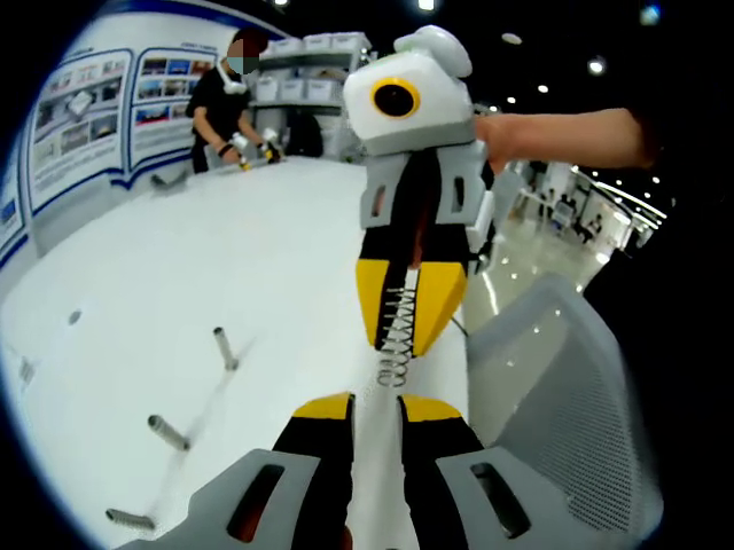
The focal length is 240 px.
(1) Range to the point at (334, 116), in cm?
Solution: 204.9 cm
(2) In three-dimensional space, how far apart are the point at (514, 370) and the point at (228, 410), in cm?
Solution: 31.8 cm
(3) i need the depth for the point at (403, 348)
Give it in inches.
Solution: 4.8 in
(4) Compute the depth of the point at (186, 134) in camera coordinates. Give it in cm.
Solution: 151.8 cm
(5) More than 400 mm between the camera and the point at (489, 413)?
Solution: nope
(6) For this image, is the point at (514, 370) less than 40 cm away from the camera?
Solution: yep
